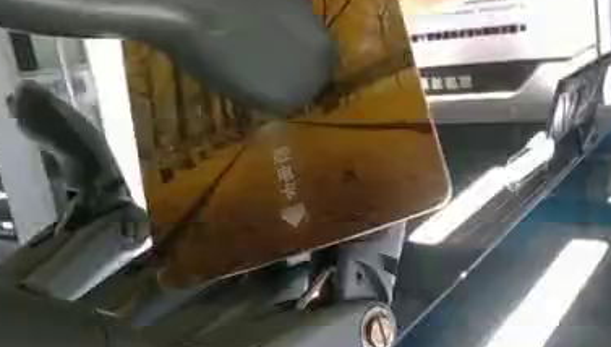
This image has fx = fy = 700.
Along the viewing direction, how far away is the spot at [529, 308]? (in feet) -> 10.7 ft.
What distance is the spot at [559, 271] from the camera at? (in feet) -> 11.6 ft.
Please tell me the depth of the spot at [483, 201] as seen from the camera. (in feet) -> 15.4 ft.
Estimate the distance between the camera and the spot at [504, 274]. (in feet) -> 12.4 ft.
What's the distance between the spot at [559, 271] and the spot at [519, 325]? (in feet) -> 1.8 ft.
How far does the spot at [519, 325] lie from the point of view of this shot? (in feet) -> 10.3 ft.
